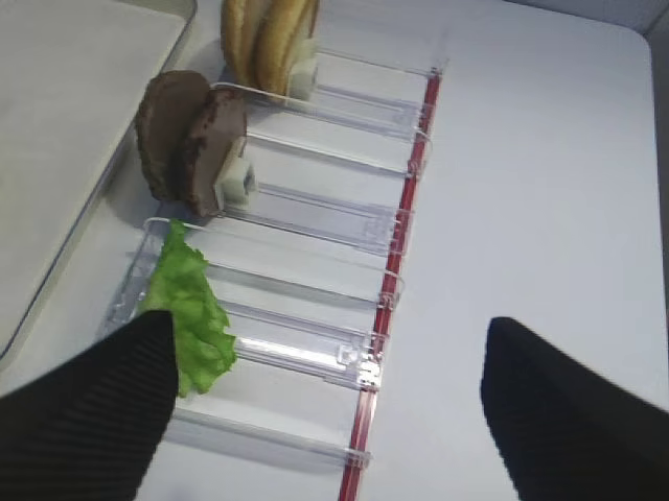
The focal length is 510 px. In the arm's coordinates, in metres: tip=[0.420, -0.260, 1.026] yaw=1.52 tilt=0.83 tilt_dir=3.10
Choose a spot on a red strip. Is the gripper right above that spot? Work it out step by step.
Red strip: at (382, 324)
Where the gripper would land: (333, 429)
Error right in the picture ≈ 0.033 m
Error up in the picture ≈ 0.070 m
Picture right, in the arm's axes = (cos(yaw), sin(yaw)) = (cos(1.52), sin(1.52)) = (0.051, 0.999)
Picture up, in the arm's axes = (-sin(yaw), cos(yaw)) = (-0.999, 0.051)
Move = error right × picture right + error up × picture up = 0.033 × (0.051, 0.999) + 0.070 × (-0.999, 0.051) = (-0.068, 0.037) m
New position = tip + move = (0.420, -0.260) + (-0.068, 0.037) = (0.352, -0.223) m
Distance to move = √((-0.068)² + 0.037²) = 0.077 m
Lined up (within 0.02 m)? 0.077 ≥ 0.02, so no
